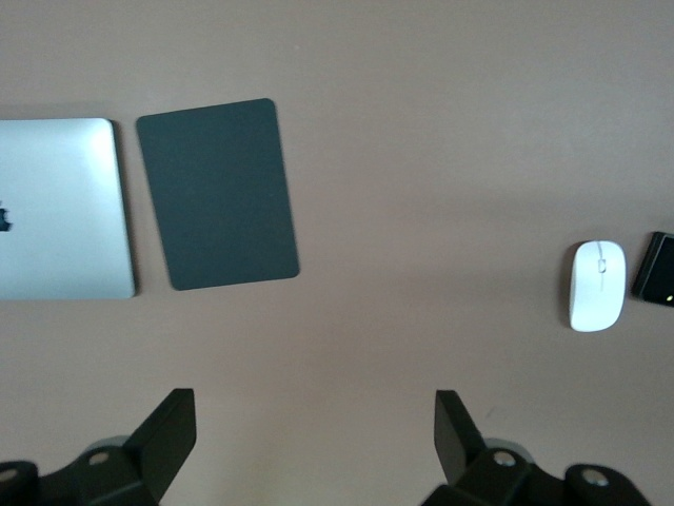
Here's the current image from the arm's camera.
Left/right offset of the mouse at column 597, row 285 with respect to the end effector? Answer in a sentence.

The side-to-side move that centers the gripper on the mouse at column 597, row 285 is 309 millimeters right.

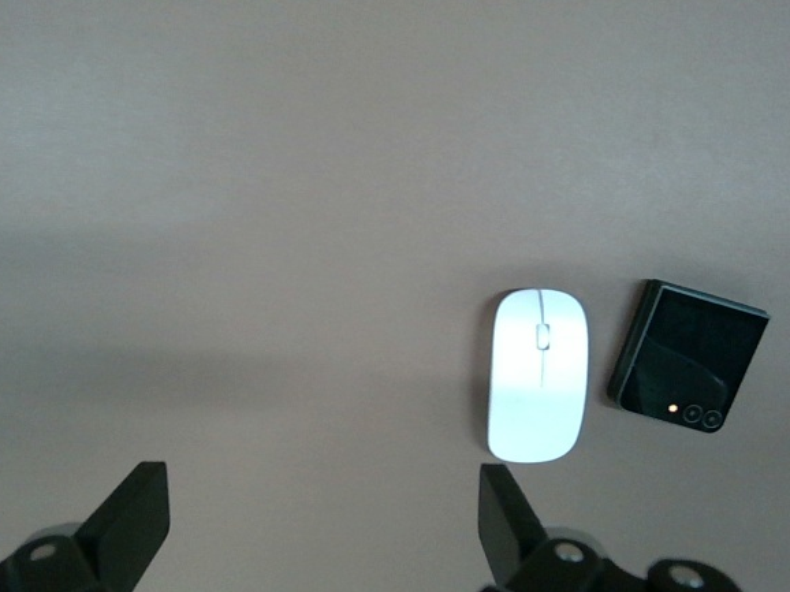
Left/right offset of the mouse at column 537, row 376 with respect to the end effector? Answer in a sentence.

The side-to-side move that centers the gripper on the mouse at column 537, row 376 is 118 millimeters right.

